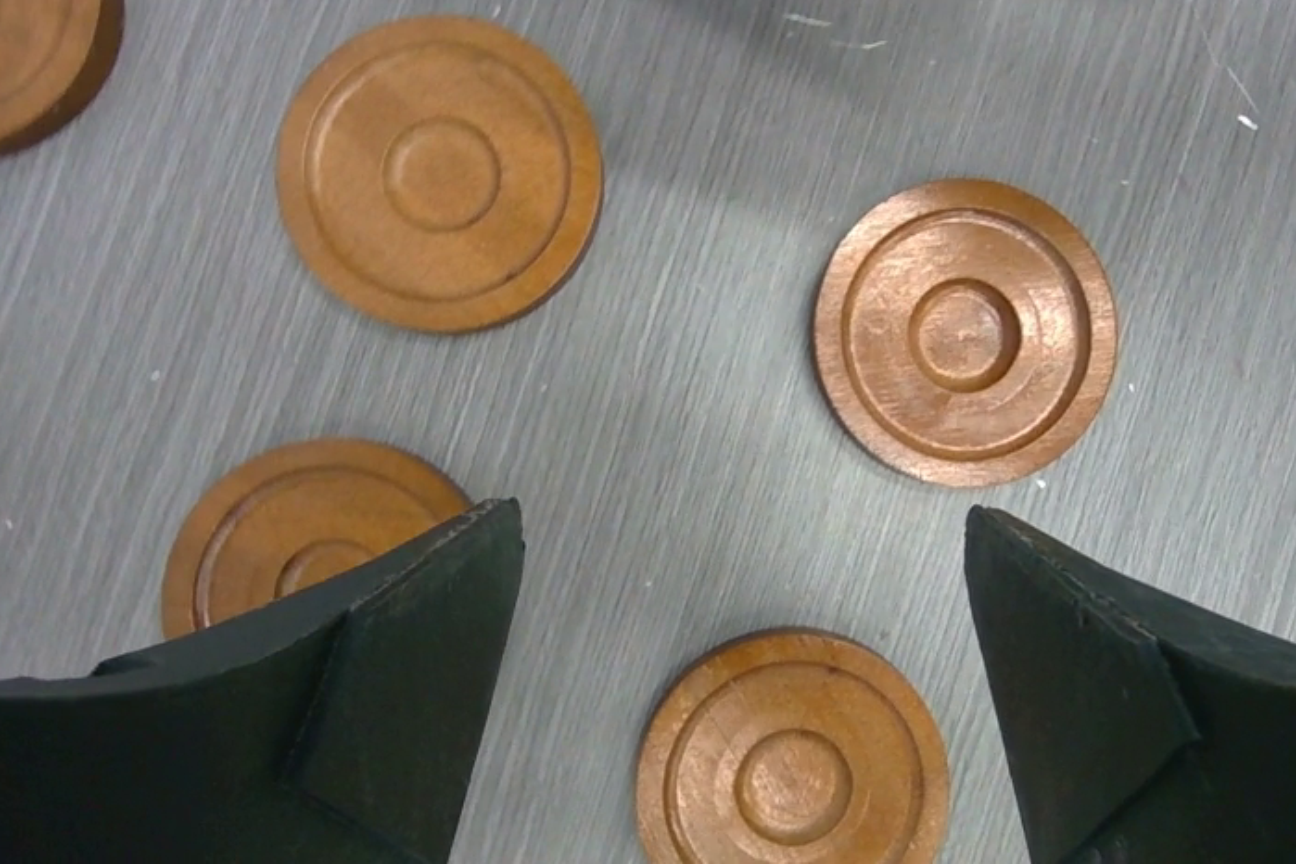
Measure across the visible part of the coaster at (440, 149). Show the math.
Real span ~ 10.9 cm
Edges: (277, 174), (601, 174)
Apparent span = 601 - 277 = 324 px
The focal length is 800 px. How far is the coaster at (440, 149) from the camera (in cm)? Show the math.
Distance = focal length * real span / apparent span = 800 * 10.9 / 324 = 26.9 cm
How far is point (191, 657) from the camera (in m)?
0.077
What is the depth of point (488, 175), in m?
0.278
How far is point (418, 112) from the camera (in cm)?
27.6
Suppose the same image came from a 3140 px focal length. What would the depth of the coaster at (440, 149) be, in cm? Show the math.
Distance = focal length * real span / apparent span = 3140 * 10.9 / 324 = 105.6 cm
